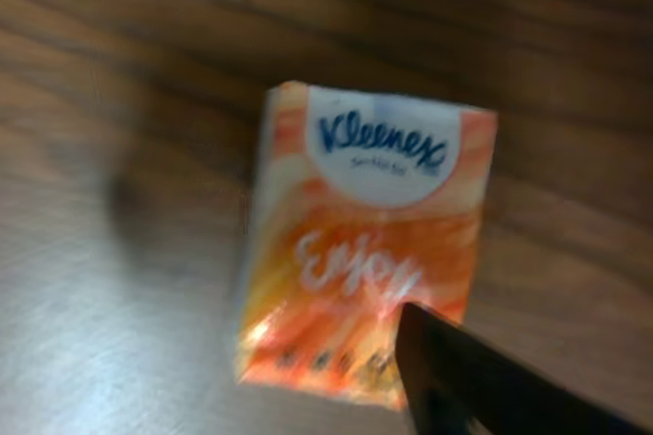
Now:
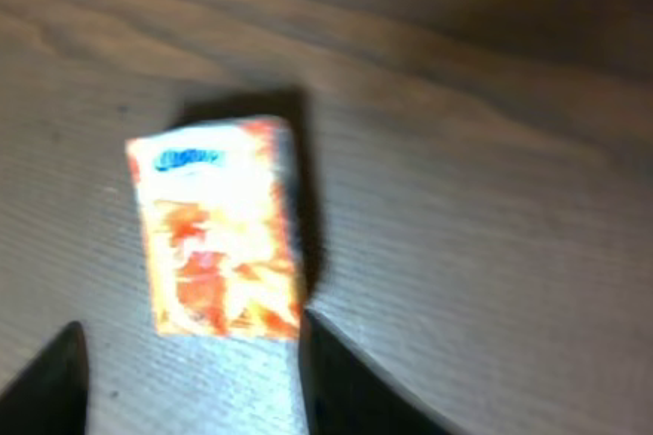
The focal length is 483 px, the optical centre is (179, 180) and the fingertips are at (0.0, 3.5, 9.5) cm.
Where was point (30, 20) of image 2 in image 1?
[20, 128]
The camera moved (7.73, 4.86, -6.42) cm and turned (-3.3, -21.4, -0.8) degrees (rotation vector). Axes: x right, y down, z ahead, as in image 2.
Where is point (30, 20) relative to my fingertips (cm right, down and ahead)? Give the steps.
In image 1: (20, 128)
Lens distortion: small
Without the rotation = (20, 128) rotated by (3.3, 21.4, 0.8) degrees = (206, 102)
Parallax in x = 206 - 30 = 176 px
Pixels from centre = 206 - 179 = 27 px
Depth = (focal length · move right - pixels from centre · move ahead) / parallax = (483 · 7.73 - 27 · (-6.42)) / 176 = (3733.59 - (-173.34)) / 176 = 3906.93 / 176 = 22.2 cm
Right of the camera = (x - centre x) · depth / focal length = (30 - 179) · 22.2 / 483 = -6.8 cm
Down from the camera = (y - centre y) · depth / focal length = (20 - 180) · 22.2 / 483 = -7.4 cm
From the fingertips = (right, down, depth) - fingertips = (-6.8, -7.4, 22.2) - (0.0, 3.5, 9.5) = (-6.8, -10.9, 12.7) cm
Would closing now pinch that exact spot? no
